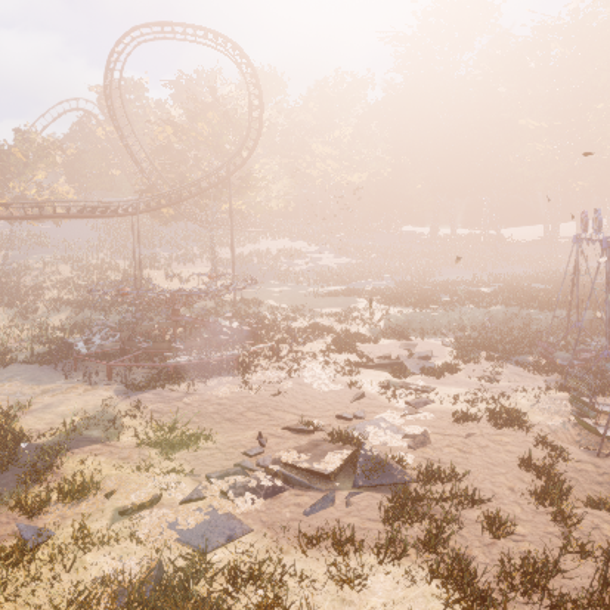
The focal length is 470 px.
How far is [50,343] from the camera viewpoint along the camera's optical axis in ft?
97.5

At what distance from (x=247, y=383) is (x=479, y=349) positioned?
541 inches

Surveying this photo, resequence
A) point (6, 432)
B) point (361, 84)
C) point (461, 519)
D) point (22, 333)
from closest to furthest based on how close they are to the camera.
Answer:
1. point (461, 519)
2. point (6, 432)
3. point (22, 333)
4. point (361, 84)

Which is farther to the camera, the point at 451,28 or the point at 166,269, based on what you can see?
the point at 451,28

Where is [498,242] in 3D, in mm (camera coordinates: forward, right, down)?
(73627, 28084, -9636)

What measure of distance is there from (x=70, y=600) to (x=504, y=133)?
74946mm

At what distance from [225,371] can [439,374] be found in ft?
32.4

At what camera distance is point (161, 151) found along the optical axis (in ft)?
157

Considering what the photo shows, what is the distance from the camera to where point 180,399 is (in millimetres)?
19290

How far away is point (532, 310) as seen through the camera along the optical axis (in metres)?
31.7

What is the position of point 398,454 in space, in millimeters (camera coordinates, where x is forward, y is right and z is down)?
(15419, 2711, 4446)

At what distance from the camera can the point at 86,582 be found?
29.8 ft

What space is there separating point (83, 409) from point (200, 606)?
12079mm

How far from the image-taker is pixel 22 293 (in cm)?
4333

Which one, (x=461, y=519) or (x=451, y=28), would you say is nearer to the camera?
(x=461, y=519)

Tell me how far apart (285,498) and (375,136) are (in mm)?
71102

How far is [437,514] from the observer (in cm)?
1240

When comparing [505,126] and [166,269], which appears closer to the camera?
[166,269]

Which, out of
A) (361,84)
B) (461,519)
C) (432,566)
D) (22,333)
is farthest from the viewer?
(361,84)

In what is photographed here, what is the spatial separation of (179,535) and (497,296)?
112ft

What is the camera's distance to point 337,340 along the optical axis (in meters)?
29.0

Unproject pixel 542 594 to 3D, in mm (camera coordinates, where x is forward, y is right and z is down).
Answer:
(9542, 4105, 5044)

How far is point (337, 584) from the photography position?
977 centimetres
